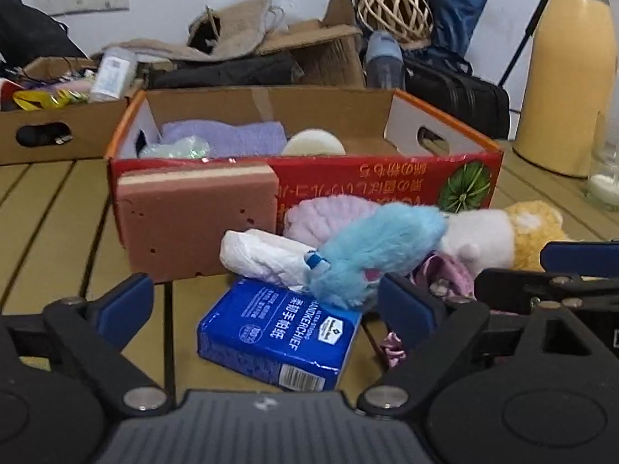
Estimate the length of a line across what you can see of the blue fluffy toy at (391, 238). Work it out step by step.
True span ≈ 7.8 cm
Edge pixels: (316, 298), (432, 207)
Apparent span = √((432 - 316)² + (298 - 207)²) = 147 px
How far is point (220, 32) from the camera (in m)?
0.728
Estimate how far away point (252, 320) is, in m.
0.195
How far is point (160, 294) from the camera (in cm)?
25.2
